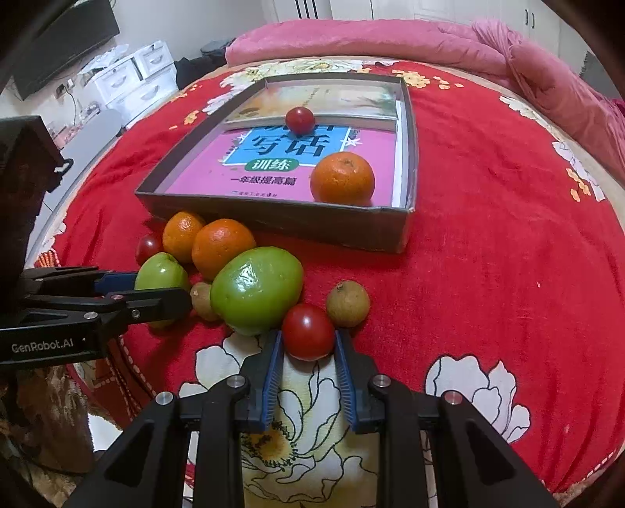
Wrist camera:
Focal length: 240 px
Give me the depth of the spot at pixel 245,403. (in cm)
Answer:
6.8 cm
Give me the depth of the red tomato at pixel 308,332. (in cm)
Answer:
10.5 cm
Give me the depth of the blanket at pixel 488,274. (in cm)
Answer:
11.7 cm
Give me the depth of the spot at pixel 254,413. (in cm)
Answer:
6.4 cm
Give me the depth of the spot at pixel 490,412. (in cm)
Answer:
8.0 cm
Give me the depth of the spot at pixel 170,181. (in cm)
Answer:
20.2 cm
